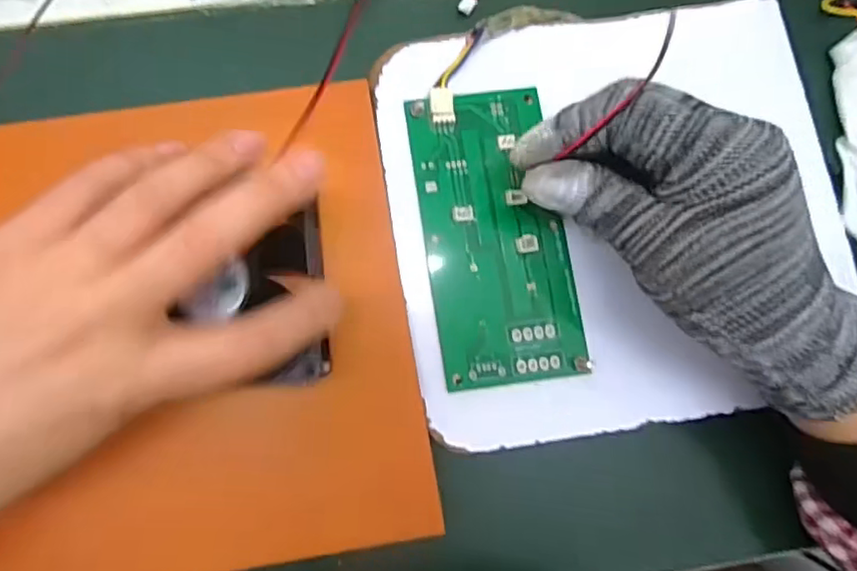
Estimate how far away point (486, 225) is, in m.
0.268
